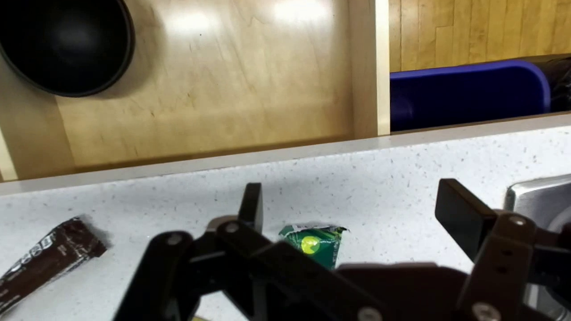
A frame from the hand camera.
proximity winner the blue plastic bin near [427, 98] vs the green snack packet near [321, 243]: green snack packet
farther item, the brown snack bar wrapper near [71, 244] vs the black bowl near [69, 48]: black bowl
